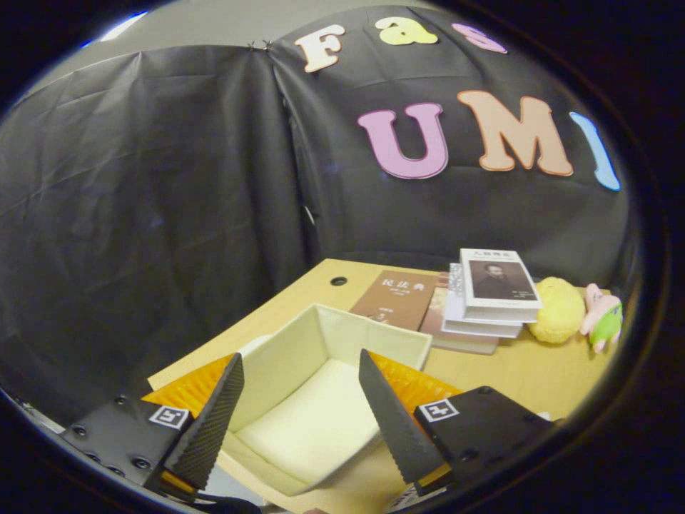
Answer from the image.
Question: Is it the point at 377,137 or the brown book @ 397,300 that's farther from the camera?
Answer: the point at 377,137

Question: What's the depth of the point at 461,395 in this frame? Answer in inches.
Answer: 2.8 in

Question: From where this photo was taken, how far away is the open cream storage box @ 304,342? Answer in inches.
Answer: 14.0 in

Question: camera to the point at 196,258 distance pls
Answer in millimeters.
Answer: 661 mm

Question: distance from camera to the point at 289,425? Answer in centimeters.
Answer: 27.9 cm

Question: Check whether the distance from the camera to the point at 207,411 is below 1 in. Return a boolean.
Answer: false

